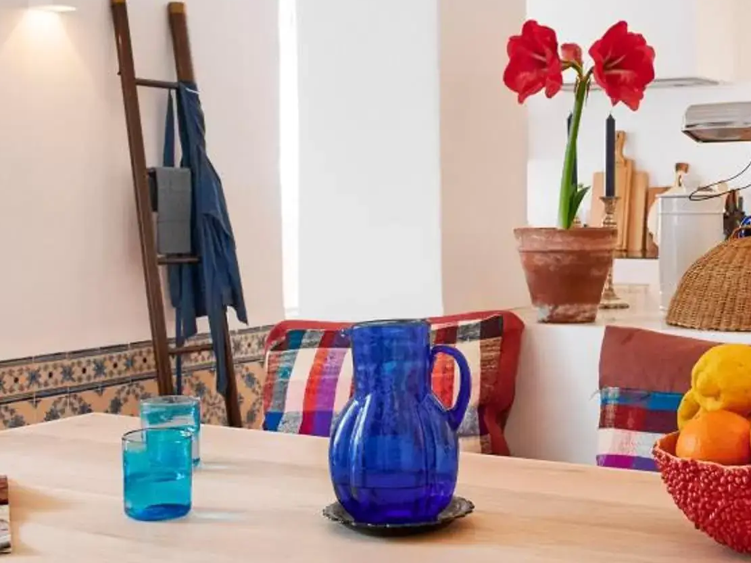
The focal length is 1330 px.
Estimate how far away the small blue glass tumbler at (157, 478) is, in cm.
159.2
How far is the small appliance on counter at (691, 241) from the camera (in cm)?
287.7
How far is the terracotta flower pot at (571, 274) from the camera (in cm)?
264.8
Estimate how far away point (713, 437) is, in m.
1.331
